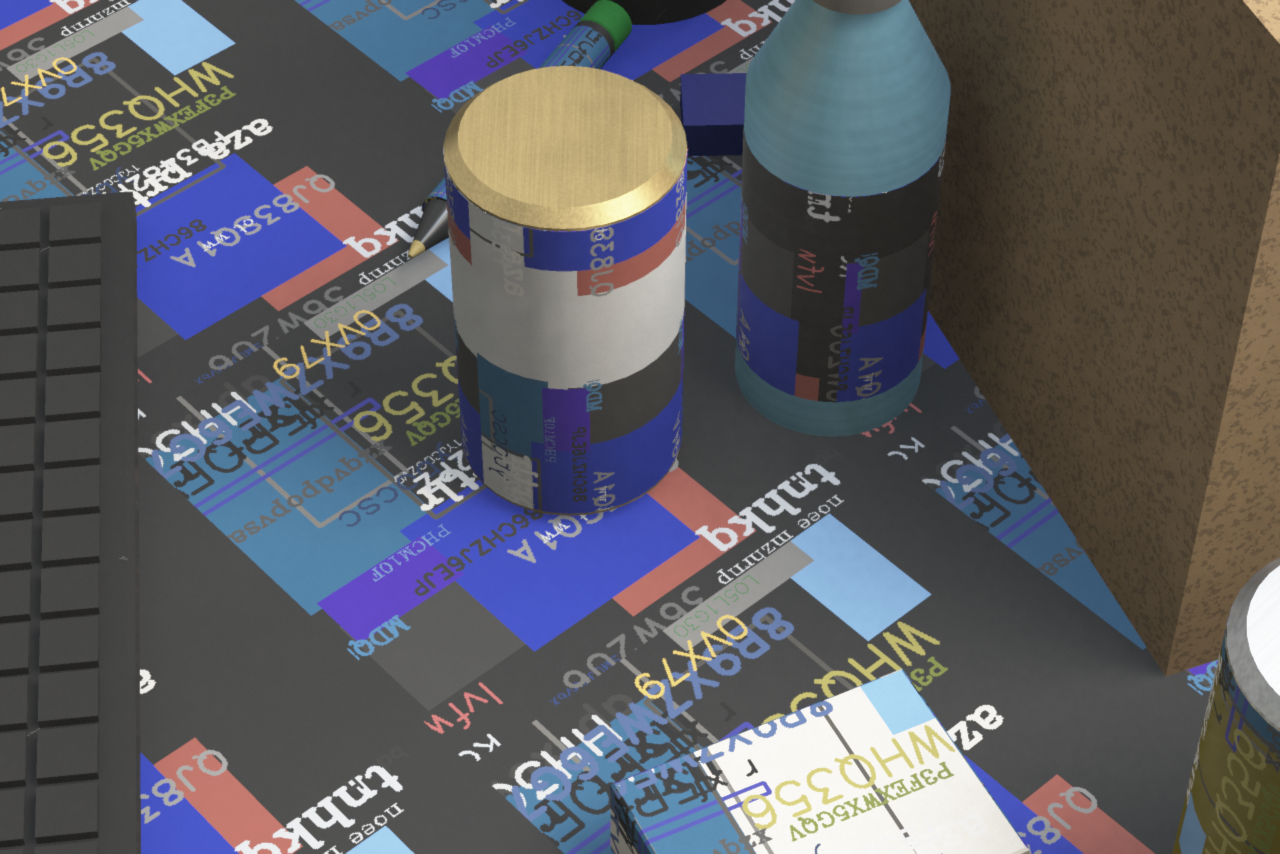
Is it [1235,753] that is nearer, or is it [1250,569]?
[1235,753]

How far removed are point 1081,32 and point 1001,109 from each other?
0.065 meters

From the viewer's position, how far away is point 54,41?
99.4cm

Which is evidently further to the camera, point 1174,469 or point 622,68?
point 622,68

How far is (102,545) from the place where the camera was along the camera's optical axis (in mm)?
818

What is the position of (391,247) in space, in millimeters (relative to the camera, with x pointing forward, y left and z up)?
(924, 80, 58)

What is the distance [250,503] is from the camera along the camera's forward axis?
2.782ft

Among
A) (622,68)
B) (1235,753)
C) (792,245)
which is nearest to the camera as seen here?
(1235,753)

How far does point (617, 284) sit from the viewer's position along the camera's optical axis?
776 millimetres

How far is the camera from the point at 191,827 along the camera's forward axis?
0.769m

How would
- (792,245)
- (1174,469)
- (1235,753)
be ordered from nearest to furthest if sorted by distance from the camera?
(1235,753), (1174,469), (792,245)

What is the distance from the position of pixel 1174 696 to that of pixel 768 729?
0.124 metres

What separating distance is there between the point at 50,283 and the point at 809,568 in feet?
0.830

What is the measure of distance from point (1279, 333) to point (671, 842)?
0.199 m

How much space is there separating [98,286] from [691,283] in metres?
0.185

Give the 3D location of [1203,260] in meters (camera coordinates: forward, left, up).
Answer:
(0.714, -0.140, 0.041)

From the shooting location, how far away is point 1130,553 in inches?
31.68

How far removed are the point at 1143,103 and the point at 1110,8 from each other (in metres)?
0.026

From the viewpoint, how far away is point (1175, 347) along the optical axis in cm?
74.2

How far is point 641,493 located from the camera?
33.21 inches

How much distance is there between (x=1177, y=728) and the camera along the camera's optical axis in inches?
31.18

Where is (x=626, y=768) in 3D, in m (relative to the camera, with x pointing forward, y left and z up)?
(0.782, 0.004, -0.093)

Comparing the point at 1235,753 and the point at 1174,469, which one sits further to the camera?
the point at 1174,469
